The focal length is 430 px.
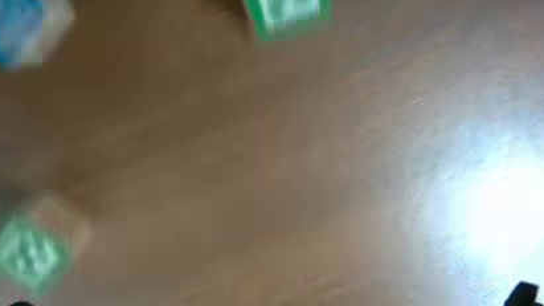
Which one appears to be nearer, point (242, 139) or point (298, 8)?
point (298, 8)

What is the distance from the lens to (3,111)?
199mm

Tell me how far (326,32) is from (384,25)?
0.089 feet

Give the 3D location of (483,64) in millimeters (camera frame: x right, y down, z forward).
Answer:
(101, -42, 213)

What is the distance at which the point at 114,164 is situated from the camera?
21.1 cm

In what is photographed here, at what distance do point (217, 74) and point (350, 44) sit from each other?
0.06 metres

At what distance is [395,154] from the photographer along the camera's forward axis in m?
0.22

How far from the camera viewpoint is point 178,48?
7.80 inches

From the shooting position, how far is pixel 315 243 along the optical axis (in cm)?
23.3

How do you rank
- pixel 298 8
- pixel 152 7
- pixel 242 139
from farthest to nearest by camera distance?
pixel 242 139
pixel 152 7
pixel 298 8

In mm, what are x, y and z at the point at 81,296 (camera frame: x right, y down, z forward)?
(-106, 80, 230)

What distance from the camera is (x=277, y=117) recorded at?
0.21 meters

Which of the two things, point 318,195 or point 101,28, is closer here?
point 101,28

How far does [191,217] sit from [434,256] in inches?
5.38

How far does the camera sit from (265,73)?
20.5cm

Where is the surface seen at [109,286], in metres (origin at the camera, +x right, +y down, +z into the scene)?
(-0.090, 0.074, 0.230)

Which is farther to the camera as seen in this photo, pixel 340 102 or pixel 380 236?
pixel 380 236

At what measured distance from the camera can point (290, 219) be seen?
22.8 cm

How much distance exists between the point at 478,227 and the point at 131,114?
193 millimetres

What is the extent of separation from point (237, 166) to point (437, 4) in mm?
120

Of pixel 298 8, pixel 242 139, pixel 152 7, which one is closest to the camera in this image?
pixel 298 8

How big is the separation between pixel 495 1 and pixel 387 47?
5.3 centimetres

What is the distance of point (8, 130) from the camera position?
201 millimetres
